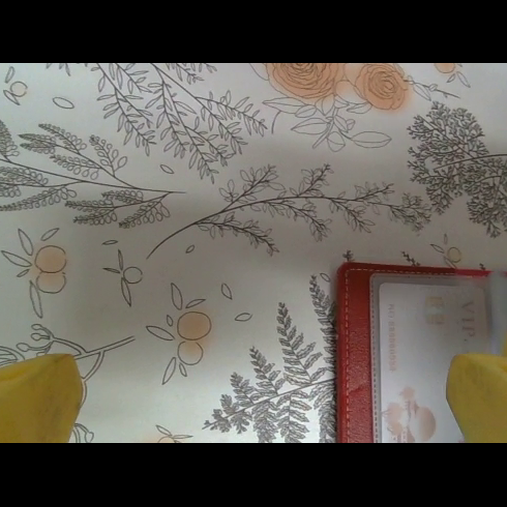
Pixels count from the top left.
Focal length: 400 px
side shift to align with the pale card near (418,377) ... 6.2 centimetres right
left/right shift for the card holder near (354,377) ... 3.2 centimetres right
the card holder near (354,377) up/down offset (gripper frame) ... 5.7 centimetres down
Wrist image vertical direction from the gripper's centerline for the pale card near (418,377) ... Down
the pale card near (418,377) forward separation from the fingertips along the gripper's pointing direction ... 5.9 centimetres
